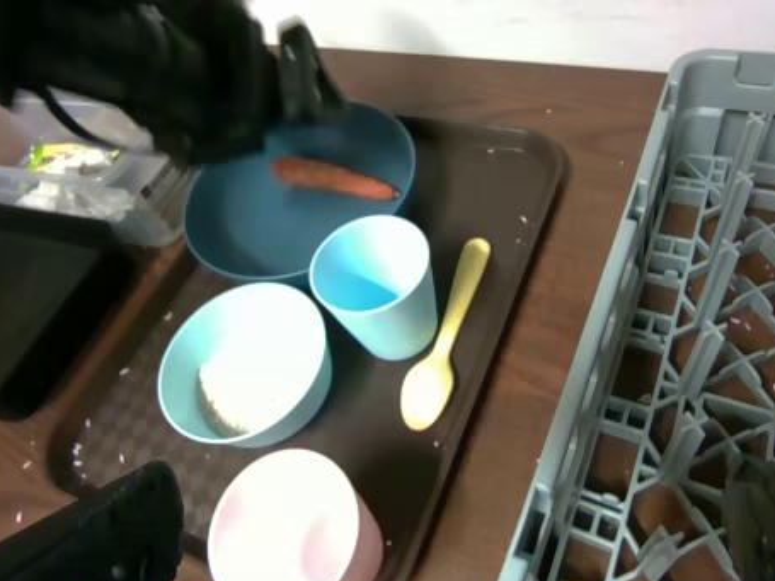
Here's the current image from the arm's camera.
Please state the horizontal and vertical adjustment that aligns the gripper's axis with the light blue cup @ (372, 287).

5.1 cm left, 8.1 cm down

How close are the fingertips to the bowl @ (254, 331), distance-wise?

34.5 cm

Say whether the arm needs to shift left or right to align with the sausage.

left

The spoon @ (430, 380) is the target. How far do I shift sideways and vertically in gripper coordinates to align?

0.9 cm left, 13.4 cm down

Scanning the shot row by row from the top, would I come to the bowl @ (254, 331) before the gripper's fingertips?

yes

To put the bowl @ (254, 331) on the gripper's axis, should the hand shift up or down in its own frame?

down

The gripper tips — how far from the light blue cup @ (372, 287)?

30.6 cm

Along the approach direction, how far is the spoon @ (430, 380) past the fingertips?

25.2 cm

